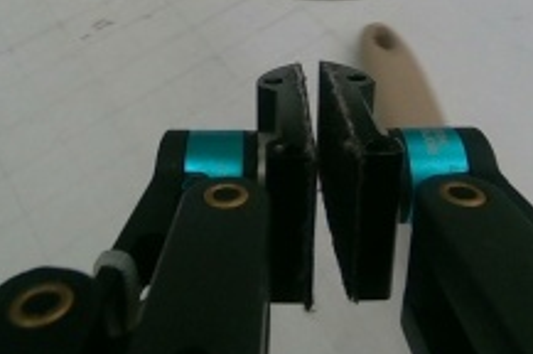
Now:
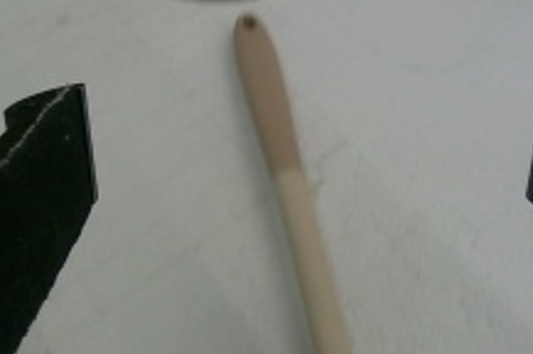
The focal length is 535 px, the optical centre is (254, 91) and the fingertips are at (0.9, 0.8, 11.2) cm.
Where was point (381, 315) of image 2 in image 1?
out of view
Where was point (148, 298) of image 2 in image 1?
out of view
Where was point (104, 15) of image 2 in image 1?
[161, 17]
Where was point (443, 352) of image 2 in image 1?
out of view
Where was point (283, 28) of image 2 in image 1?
[426, 46]
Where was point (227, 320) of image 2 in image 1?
out of view
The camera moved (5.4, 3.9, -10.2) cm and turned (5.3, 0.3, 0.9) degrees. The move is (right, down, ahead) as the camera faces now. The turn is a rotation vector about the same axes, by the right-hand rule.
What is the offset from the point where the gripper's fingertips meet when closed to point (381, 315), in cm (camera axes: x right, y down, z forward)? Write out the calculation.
Same point in image 1: out of view, so can't triangulate
Depth by eye ≈ 21.8 cm
Right of the camera = (x - centre x) · depth / focal length = (381 - 254) · 21.8 / 535 = 5.2 cm
Down from the camera = (y - centre y) · depth / focal length = (315 - 91) · 21.8 / 535 = 9.1 cm
From the fingertips = (right, down, depth) - fingertips = (5.2, 9.1, 21.8) - (0.9, 0.8, 11.2) = (4.3, 8.3, 10.6) cm
Between the fingers? no
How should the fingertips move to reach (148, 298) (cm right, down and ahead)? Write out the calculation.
Same point in image 1: out of view, so can't triangulate
Depth by eye ≈ 22.6 cm
Right of the camera = (x - centre x) · depth / focal length = (148 - 254) · 22.6 / 535 = -4.5 cm
Down from the camera = (y - centre y) · depth / focal length = (298 - 91) · 22.6 / 535 = 8.7 cm
From the fingertips = (right, down, depth) - fingertips = (-4.5, 8.7, 22.6) - (0.9, 0.8, 11.2) = (-5.4, 7.9, 11.4) cm
Between the fingers? no
